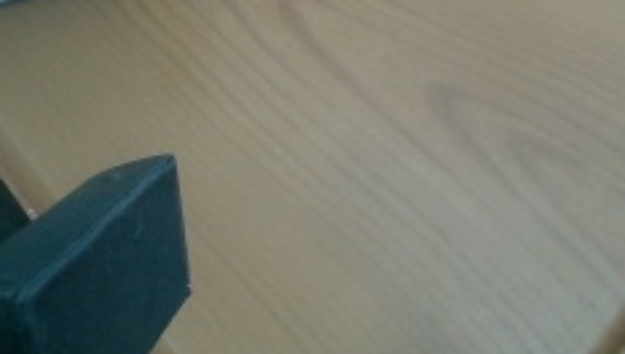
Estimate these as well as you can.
What is the true 3D distance from pixel column 403, row 33 to pixel column 79, row 159? No need to be exact. Answer in a sentence.
Answer: It comes to 147 mm.
Find the real distance, not the image one, between pixel column 484, row 68 and pixel column 553, row 309. No need to be exact. Answer in a sentence.
Answer: My estimate is 101 mm.
How far apart, point to point, are pixel column 156, row 282 and pixel column 451, row 274? No need to be exact. Tell me briefly.
Answer: About 124 mm apart.
Pixel column 451, row 274 is how far from the camera? No need to be exact. Tell me briefly.
Answer: Around 190 mm.
Tell me if pixel column 484, row 68 is nearer to the camera than 400 mm. Answer yes or no.
Answer: Yes
